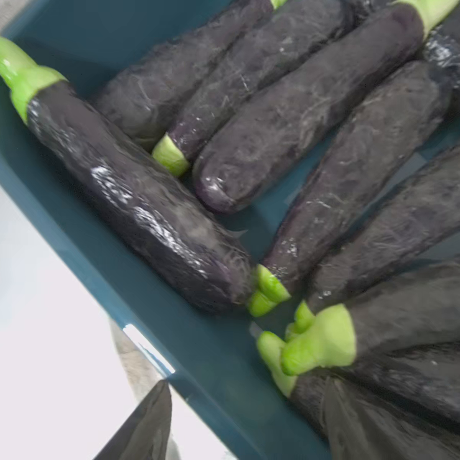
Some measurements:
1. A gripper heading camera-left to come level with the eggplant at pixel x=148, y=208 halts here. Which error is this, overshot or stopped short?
stopped short
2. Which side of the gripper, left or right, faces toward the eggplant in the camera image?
left
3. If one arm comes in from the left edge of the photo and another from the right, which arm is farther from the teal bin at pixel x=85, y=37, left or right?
right
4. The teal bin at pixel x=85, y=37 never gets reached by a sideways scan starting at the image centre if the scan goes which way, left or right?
right
